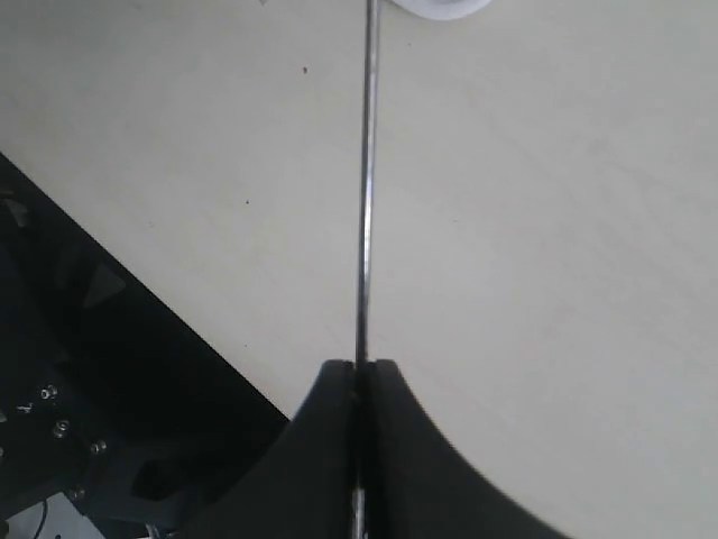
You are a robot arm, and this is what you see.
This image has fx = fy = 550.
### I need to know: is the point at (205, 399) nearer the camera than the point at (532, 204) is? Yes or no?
no

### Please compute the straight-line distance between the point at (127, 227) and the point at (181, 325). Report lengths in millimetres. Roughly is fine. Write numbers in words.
seventy-one millimetres

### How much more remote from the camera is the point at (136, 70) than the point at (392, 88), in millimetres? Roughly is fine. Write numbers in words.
sixty-nine millimetres

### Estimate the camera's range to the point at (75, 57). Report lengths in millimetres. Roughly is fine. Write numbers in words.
three hundred fifty-nine millimetres

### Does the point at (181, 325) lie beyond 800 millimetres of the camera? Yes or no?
no

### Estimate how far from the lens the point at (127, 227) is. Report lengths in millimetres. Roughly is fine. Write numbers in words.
three hundred fifty-two millimetres

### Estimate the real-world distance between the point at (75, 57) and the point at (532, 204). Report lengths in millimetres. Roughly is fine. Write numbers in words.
three hundred one millimetres

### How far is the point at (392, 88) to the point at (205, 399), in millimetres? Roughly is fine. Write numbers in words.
two hundred forty-four millimetres

